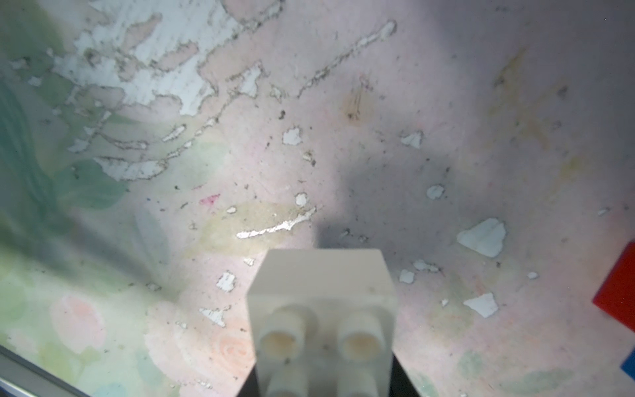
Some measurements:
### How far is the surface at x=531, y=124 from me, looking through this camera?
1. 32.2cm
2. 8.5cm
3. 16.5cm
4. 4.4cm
2. 8.5cm

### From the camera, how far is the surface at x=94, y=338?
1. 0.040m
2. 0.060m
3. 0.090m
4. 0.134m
4. 0.134m

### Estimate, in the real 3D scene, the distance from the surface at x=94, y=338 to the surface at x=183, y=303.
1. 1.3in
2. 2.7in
2. 2.7in

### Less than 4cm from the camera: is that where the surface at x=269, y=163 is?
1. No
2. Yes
1. No

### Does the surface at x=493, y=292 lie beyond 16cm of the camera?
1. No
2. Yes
1. No

